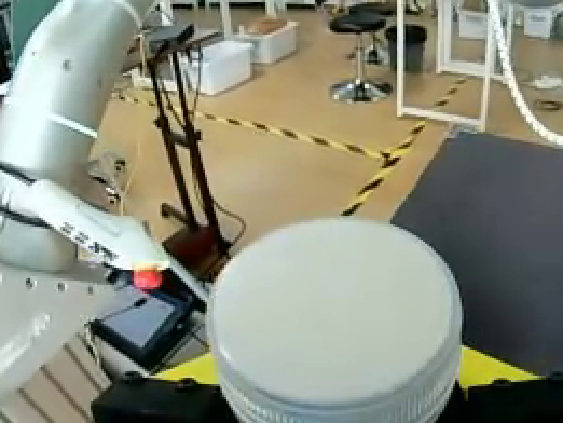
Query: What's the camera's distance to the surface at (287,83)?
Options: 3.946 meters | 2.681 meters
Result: 2.681 meters
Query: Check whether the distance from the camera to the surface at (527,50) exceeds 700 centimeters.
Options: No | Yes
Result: No
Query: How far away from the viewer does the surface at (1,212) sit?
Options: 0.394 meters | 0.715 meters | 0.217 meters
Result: 0.394 meters
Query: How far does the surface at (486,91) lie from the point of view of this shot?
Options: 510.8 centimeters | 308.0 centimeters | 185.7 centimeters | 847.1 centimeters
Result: 185.7 centimeters
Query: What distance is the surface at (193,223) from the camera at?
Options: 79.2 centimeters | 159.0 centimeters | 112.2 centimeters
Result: 159.0 centimeters
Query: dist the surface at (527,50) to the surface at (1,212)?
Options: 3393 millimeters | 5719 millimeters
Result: 3393 millimeters
